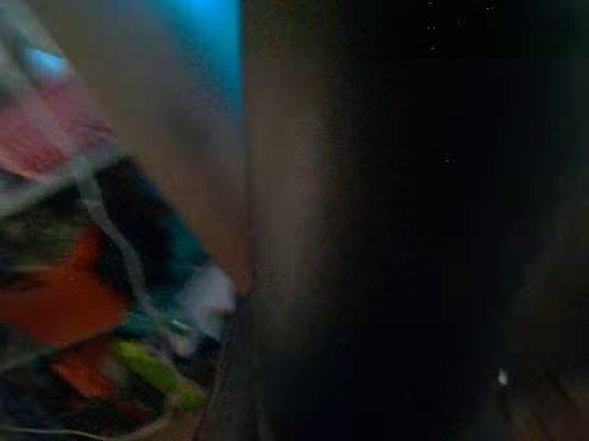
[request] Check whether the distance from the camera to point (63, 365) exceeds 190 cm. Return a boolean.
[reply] false
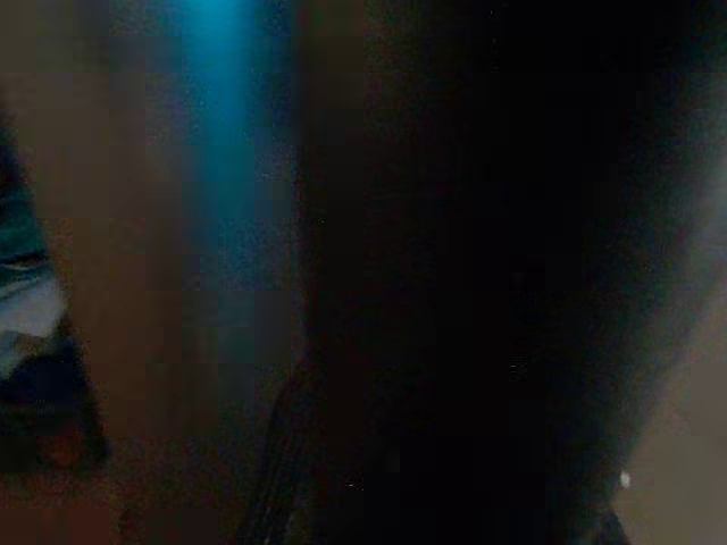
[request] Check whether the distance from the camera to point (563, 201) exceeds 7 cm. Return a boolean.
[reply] true
